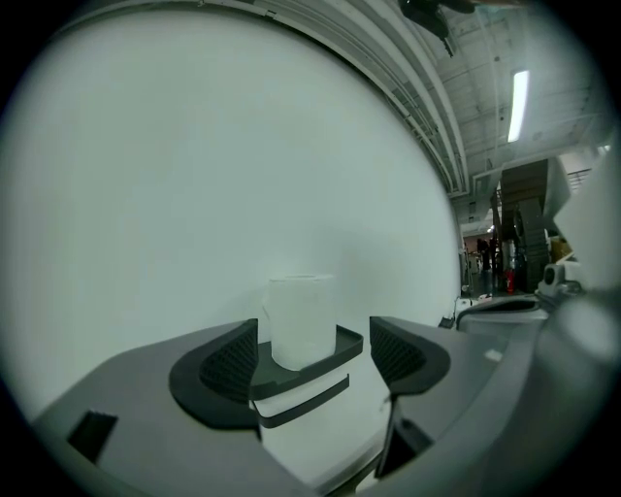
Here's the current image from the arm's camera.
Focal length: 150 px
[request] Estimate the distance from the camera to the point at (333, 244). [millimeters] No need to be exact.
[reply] 288 millimetres.
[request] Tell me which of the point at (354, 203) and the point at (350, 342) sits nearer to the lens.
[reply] The point at (350, 342) is nearer.
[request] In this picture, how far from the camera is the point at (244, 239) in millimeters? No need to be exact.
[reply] 197 millimetres, roughly.
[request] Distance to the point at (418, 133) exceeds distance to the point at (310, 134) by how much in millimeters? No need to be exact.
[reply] 973 millimetres, approximately.
